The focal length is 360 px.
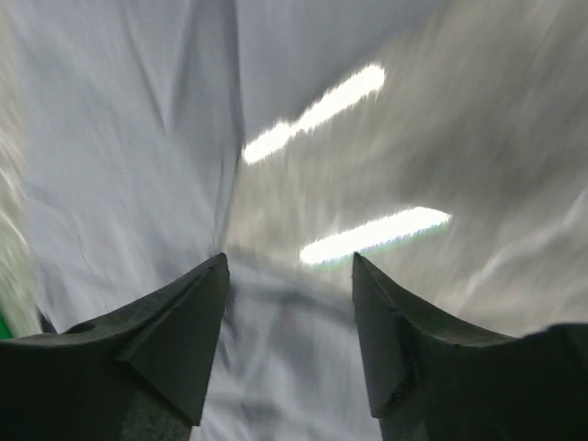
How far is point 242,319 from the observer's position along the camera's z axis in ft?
0.866

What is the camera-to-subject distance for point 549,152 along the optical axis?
13.5 cm

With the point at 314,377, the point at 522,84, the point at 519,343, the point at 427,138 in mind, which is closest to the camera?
the point at 519,343

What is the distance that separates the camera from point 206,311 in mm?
116

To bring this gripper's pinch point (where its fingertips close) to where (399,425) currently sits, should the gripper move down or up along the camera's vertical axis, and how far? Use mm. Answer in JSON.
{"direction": "down", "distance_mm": 27}

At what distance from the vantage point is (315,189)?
18.9 cm

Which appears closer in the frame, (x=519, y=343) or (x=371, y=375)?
(x=519, y=343)

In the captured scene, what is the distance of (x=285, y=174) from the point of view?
0.192 m

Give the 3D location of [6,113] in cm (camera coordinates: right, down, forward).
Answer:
(-23.4, -8.4, 28.3)

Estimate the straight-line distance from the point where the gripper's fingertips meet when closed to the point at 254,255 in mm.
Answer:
84

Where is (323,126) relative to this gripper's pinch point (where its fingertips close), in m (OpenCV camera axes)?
(0.016, -0.062, 0.022)

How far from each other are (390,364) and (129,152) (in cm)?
22.2

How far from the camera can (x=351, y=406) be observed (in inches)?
9.94

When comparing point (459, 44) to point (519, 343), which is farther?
point (459, 44)

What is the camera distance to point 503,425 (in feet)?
0.142

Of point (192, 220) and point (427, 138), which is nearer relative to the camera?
point (427, 138)

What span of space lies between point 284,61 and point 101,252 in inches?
9.56

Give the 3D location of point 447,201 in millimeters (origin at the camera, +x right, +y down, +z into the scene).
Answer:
(66, -8, 161)

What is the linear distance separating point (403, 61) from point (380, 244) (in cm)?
8.7

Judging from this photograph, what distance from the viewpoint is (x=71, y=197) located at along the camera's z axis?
0.295 meters

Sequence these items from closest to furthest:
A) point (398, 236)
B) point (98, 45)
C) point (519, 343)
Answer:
point (519, 343), point (398, 236), point (98, 45)

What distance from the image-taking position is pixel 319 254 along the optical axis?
0.206 m

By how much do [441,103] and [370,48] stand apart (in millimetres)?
37

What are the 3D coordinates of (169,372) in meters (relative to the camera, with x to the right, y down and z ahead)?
(-0.031, 0.036, 0.085)

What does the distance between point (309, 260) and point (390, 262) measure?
0.157 feet

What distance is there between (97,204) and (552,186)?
0.295 meters

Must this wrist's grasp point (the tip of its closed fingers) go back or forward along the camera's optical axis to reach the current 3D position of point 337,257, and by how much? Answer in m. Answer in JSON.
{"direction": "forward", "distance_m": 0.051}
